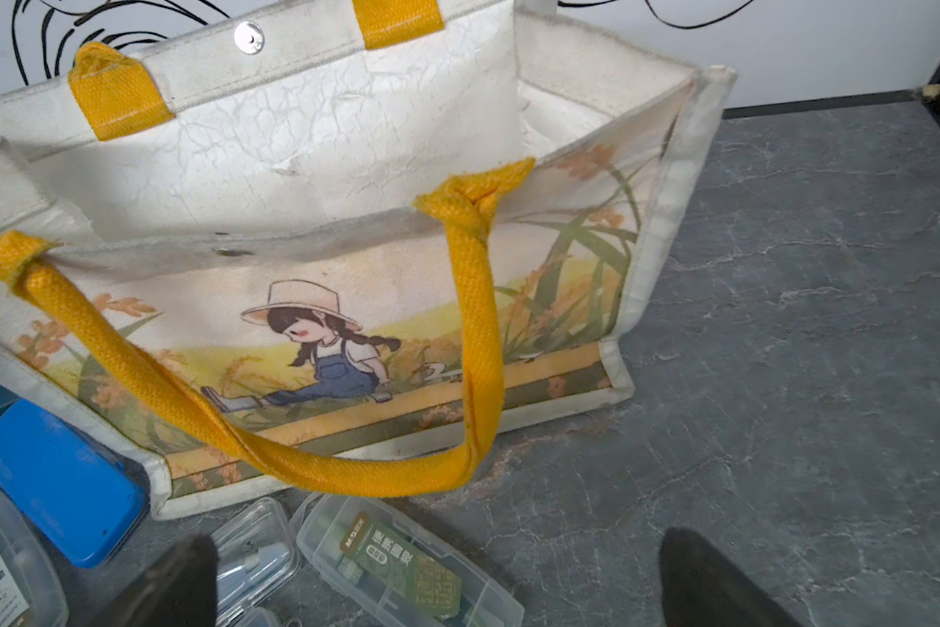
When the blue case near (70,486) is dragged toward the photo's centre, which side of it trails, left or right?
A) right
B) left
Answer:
B
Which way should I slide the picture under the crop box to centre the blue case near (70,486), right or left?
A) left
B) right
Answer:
B
